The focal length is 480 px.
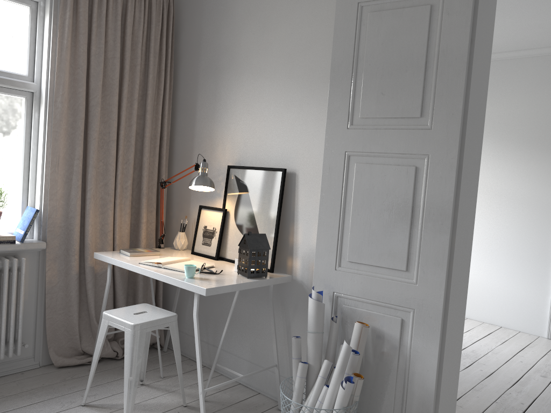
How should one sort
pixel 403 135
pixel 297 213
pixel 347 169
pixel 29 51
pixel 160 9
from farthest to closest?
pixel 160 9
pixel 29 51
pixel 297 213
pixel 347 169
pixel 403 135

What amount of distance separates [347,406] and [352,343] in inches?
11.6

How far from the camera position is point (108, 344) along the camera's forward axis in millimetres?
3208

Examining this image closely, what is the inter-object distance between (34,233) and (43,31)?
50.1 inches

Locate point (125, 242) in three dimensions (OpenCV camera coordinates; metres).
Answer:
(-1.04, 0.26, 3.32)

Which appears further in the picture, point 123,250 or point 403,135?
point 123,250

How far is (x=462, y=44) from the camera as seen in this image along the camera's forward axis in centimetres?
210

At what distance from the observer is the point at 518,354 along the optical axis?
13.3 feet

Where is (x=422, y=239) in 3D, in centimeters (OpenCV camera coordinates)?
(68, 16, 220)

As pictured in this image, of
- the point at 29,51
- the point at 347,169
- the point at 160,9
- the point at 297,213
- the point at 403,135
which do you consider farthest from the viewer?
the point at 160,9

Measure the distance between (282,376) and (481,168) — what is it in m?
3.36

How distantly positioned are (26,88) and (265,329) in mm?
2098

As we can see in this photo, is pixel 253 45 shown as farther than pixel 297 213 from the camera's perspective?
Yes

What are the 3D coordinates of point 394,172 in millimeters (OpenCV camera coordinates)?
(566, -152, 2265)

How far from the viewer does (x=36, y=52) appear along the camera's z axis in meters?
2.98

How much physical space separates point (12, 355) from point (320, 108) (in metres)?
2.33

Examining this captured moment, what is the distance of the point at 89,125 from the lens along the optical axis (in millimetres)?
3060

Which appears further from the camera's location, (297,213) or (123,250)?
(123,250)

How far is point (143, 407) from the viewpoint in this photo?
8.73 ft

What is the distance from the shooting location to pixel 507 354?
4.02 meters

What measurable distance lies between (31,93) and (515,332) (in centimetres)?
470

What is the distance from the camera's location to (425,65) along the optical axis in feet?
7.19

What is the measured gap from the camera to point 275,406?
280cm
